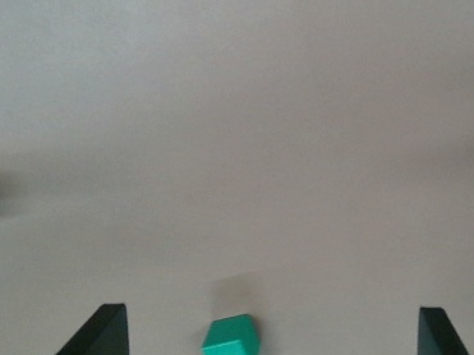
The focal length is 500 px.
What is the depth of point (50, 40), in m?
0.524
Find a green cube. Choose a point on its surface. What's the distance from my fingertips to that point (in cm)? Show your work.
Where the fingertips would meet: pixel (278, 319), depth ≈ 16.4 cm
Green cube: pixel (233, 341), depth ≈ 56.0 cm
Ahead = object depth − fingertip depth = 56.0 − 16.4 = 39.6 cm
Right of the fingertips ≈ -7.8 cm
Down from the fingertips ≈ 17.0 cm
Total distance = √(ahead² + right² + down²) = √(39.6² + (-7.8)² + 17.0²) = 43.8 cm
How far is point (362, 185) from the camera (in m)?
0.547
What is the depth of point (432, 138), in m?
0.527
